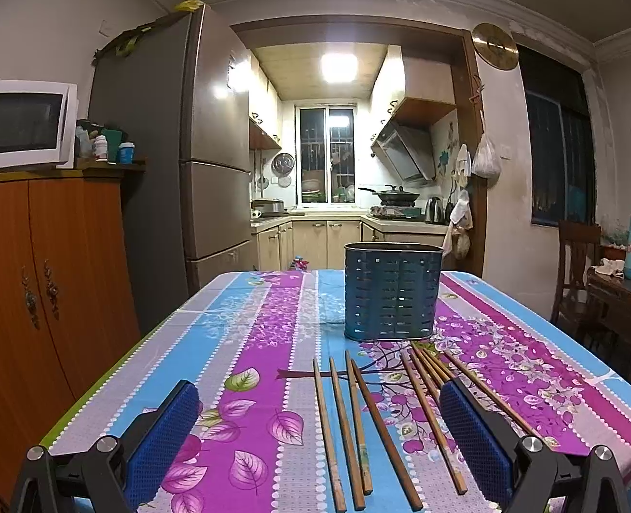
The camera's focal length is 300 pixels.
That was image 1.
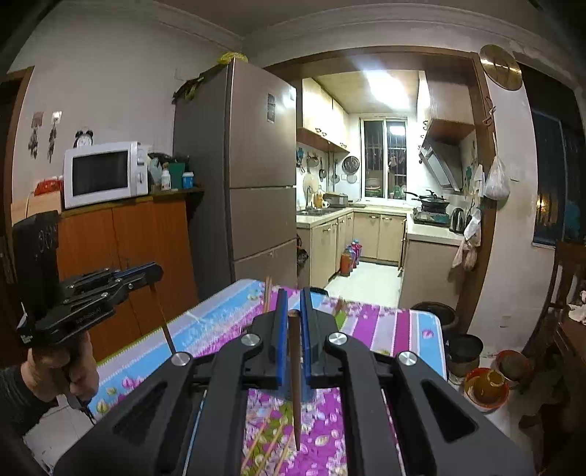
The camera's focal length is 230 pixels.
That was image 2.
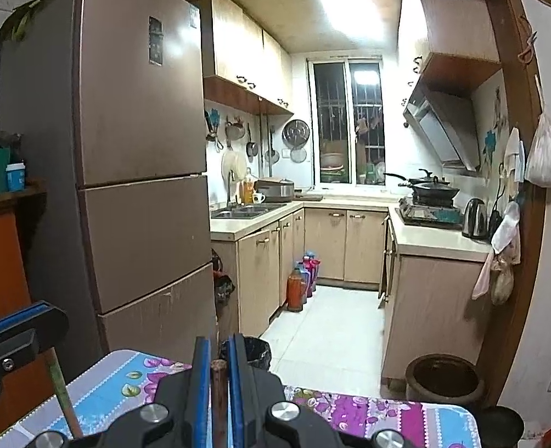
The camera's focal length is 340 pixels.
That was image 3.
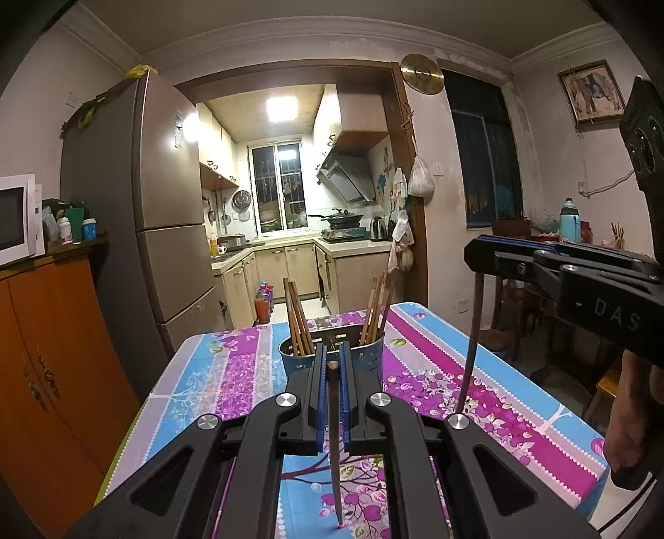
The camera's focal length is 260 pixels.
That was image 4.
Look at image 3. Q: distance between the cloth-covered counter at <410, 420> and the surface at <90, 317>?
I get 33.1 inches.
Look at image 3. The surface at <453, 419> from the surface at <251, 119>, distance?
Approximately 121.9 inches.
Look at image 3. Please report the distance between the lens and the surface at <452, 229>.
Roughly 71.7 inches from the viewpoint.
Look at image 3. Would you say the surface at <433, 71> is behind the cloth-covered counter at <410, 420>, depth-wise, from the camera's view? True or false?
True
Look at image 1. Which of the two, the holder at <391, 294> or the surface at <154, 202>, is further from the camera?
The surface at <154, 202> is the more distant one.
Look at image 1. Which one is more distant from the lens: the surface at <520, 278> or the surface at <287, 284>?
The surface at <520, 278>, by depth.
